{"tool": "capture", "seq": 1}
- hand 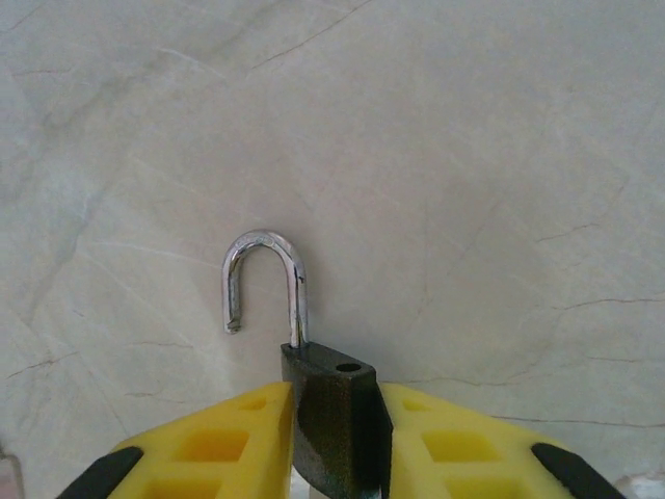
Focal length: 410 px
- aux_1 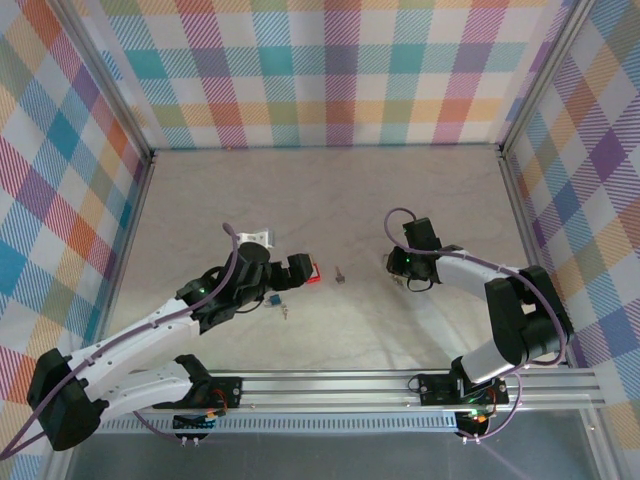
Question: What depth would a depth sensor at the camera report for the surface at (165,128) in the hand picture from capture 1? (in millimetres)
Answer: Roughly 123 mm from the viewpoint.

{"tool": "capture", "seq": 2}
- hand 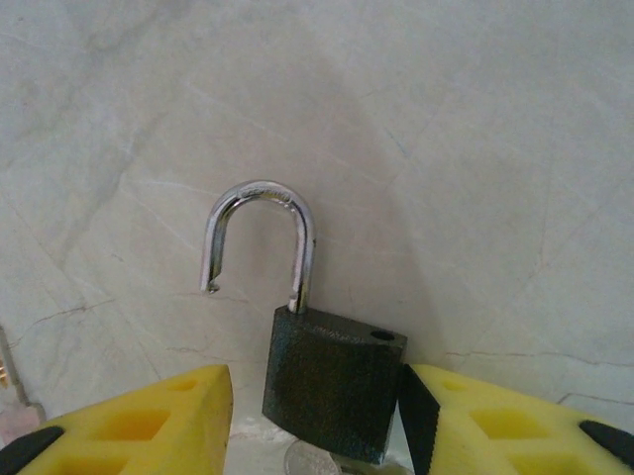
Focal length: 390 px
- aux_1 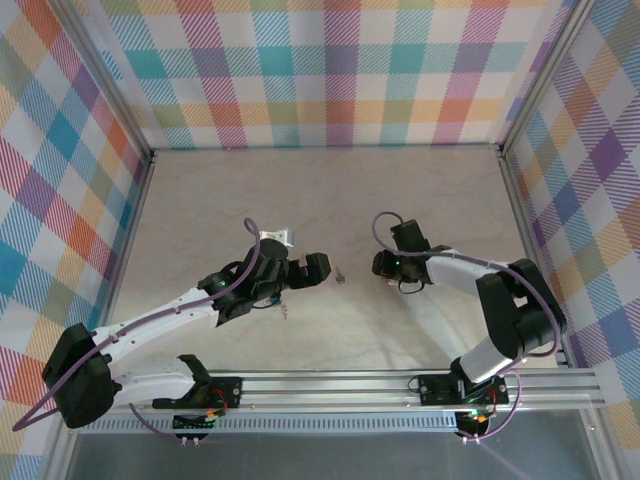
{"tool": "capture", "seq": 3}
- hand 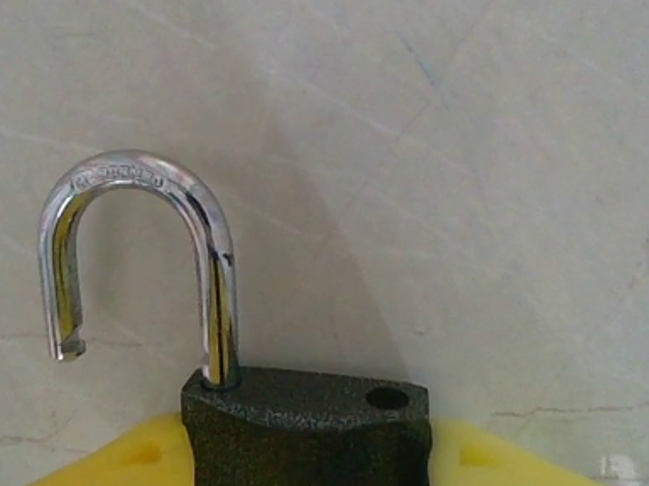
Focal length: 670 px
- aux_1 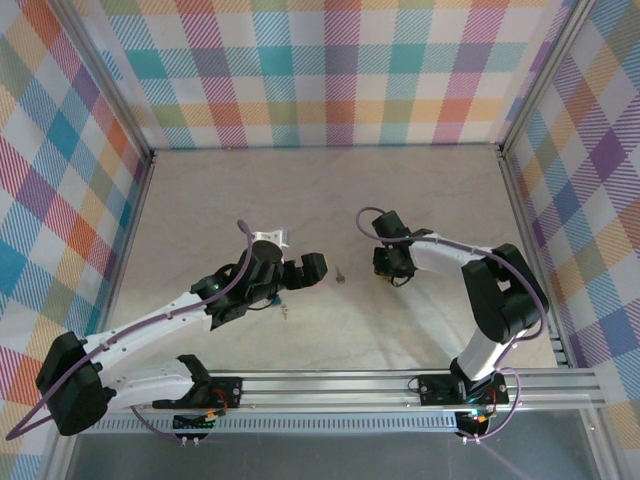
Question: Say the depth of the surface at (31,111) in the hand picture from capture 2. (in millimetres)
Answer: Depth: 130 mm.

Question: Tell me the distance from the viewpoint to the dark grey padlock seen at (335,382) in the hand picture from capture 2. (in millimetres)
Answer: 87 mm, roughly.

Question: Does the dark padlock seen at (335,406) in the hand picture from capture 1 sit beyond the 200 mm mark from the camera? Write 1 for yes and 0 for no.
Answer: 0

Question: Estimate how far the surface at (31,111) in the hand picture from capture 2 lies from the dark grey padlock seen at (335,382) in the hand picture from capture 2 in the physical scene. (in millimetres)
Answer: Somewhere around 132 mm.

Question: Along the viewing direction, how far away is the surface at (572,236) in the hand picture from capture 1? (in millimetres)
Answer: Depth: 89 mm.

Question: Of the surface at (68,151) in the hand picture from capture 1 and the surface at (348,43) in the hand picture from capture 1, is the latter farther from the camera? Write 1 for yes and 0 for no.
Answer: 0

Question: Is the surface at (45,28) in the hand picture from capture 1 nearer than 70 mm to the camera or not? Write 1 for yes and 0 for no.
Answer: 0

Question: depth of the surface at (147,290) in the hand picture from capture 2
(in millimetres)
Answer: Looks like 118 mm.

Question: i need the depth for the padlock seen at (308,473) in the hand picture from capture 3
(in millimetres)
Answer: I'd say 82 mm.

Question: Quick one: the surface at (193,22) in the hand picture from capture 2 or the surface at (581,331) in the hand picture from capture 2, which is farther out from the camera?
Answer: The surface at (193,22) in the hand picture from capture 2 sits farther back.

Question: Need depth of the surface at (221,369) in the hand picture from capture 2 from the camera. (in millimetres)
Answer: Looks like 85 mm.

